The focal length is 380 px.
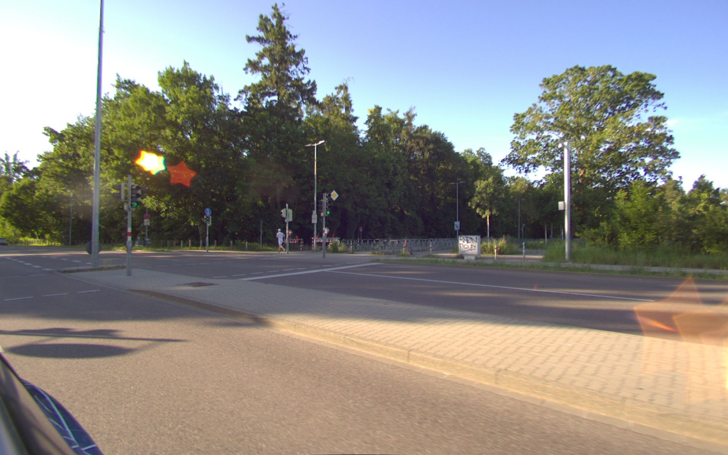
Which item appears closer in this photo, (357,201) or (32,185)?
(357,201)

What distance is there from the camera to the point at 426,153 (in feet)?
210

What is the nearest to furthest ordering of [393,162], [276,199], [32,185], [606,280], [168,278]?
[606,280] < [168,278] < [276,199] < [393,162] < [32,185]

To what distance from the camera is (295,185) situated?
37586 millimetres

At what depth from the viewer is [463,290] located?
9388 millimetres

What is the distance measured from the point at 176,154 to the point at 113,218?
25606 mm

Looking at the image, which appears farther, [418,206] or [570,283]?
[418,206]

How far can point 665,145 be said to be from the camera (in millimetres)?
51145

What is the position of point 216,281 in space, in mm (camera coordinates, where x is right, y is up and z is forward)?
(-4048, -1549, 10798)

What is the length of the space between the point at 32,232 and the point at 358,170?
7236cm

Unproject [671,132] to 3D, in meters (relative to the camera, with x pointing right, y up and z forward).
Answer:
(38.59, 11.24, 46.66)

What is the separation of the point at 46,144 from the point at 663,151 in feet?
293

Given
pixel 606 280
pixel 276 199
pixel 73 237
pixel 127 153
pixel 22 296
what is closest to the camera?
pixel 22 296

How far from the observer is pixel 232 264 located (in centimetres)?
1956

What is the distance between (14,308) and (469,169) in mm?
69021

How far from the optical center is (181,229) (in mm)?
39194

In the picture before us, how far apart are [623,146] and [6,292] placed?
62.6 m

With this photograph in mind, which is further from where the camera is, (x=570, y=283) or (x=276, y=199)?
(x=276, y=199)

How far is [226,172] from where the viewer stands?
3552 cm

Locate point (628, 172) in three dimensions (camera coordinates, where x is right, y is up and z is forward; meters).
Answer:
(37.52, 7.24, 52.58)

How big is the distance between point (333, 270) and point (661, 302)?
1025 cm

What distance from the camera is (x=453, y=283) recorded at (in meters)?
10.6

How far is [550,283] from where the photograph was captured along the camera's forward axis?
34.7 ft
